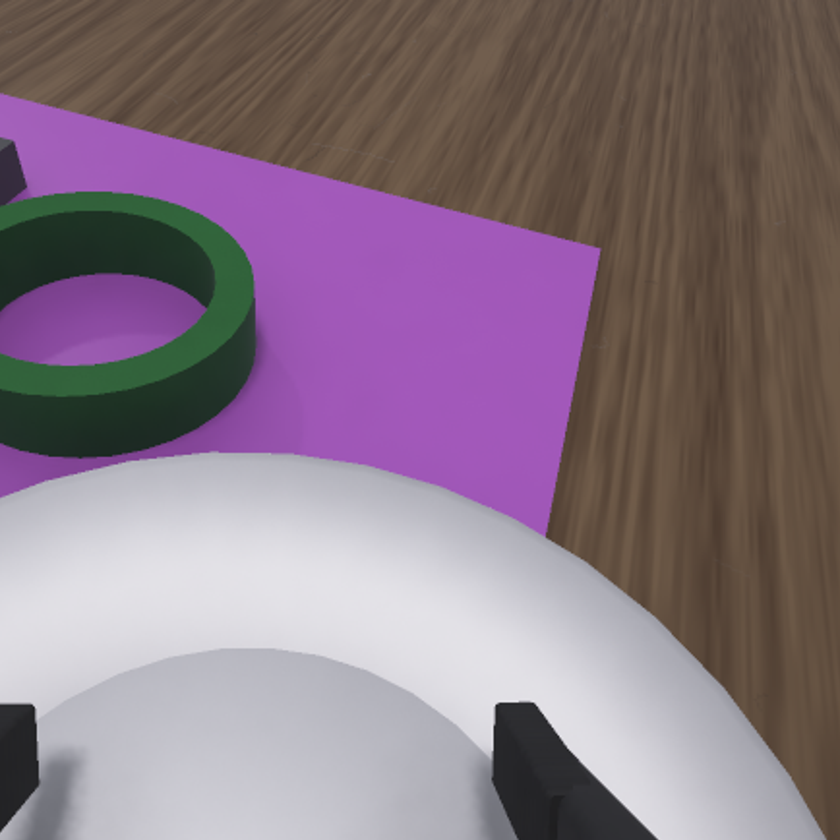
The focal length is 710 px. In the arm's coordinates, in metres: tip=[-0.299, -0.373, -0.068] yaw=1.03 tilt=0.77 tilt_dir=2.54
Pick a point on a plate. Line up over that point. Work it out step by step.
Plate: at (248, 767)
Where the gripper would land, going straight down: (268, 785)
Offset right in the picture ≈ -0.004 m
Offset up in the picture ≈ 0.003 m
Picture right, in the arm's axes = (cos(yaw), sin(yaw)) = (cos(1.03), sin(1.03)) = (0.515, 0.857)
Picture up, in the arm's axes = (-sin(yaw), cos(yaw)) = (-0.857, 0.515)
Move = offset right * picture right + offset up * picture up = -0.004 * (0.515, 0.857) + 0.003 * (-0.857, 0.515) = (-0.005, -0.002) m
New position = tip + move = (-0.299, -0.373) + (-0.005, -0.002) = (-0.304, -0.375) m
Distance to move = sqrt((-0.005)^2 + (-0.002)^2) = 0.005 m
Lined up before moving (within 0.02 m)? 0.005 < 0.02, so yes
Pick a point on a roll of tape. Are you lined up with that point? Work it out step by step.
Roll of tape: at (95, 393)
Where the gripper would land, going straight down: (268, 785)
Offset right in the picture ≈ -0.050 m
Offset up in the picture ≈ 0.093 m
Picture right, in the arm's axes = (cos(yaw), sin(yaw)) = (cos(1.03), sin(1.03)) = (0.515, 0.857)
Picture up, in the arm's axes = (-sin(yaw), cos(yaw)) = (-0.857, 0.515)
Move = offset right * picture right + offset up * picture up = -0.050 * (0.515, 0.857) + 0.093 * (-0.857, 0.515) = (-0.105, 0.005) m
New position = tip + move = (-0.299, -0.373) + (-0.105, 0.005) = (-0.404, -0.368) m
Distance to move = sqrt((-0.105)^2 + 0.005^2) = 0.105 m
Lined up (within 0.02 m)? 0.105 >= 0.02, so no
